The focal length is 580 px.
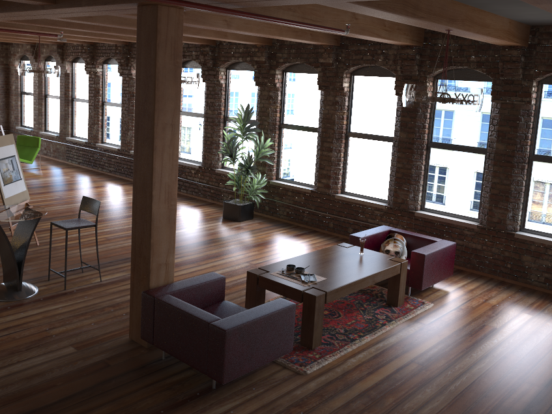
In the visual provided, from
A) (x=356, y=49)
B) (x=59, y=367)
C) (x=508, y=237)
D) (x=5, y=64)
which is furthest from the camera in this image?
(x=5, y=64)

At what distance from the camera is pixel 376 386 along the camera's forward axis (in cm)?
502

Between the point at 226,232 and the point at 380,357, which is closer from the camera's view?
the point at 380,357

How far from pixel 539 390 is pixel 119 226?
21.7ft

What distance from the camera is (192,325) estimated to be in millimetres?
4733

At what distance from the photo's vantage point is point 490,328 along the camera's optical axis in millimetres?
6364

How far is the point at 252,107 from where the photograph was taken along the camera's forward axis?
990cm

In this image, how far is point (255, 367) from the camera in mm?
4839

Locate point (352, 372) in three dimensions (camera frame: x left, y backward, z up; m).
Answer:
(-0.67, -5.22, -1.46)

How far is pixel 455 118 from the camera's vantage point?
27.3ft

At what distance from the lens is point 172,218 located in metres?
5.32

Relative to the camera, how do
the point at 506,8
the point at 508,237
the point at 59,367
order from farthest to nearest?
the point at 508,237 → the point at 506,8 → the point at 59,367

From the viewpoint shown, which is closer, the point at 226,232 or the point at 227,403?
the point at 227,403

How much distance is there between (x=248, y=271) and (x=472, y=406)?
241 centimetres

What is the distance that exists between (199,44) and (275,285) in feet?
21.8

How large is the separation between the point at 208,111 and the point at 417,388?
7.74m

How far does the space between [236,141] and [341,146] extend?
1.99 metres

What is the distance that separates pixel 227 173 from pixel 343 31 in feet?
19.4

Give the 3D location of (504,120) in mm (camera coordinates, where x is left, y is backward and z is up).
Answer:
(-3045, -7690, 1159)

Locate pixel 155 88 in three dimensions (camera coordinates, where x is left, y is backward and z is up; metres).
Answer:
(1.04, -4.89, 1.02)

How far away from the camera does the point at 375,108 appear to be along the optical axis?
9177 mm

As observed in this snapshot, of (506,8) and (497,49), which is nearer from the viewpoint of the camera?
(506,8)

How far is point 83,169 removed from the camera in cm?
1451
